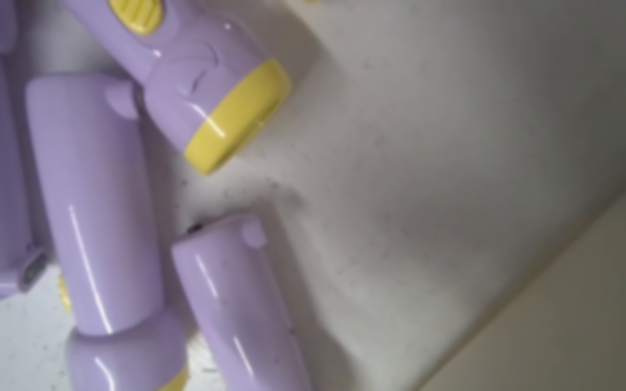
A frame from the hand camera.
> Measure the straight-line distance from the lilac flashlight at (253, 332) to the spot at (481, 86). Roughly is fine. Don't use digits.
Five inches
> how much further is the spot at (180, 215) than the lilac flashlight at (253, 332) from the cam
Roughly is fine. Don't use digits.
One inch
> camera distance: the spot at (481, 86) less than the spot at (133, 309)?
No
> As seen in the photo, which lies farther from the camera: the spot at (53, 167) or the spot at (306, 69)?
The spot at (306, 69)
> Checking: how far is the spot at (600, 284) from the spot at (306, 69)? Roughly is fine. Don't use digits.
Six inches
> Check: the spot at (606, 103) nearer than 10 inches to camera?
Yes
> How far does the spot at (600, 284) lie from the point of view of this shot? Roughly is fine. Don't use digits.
Six inches
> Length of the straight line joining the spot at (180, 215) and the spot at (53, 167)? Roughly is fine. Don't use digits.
Two inches
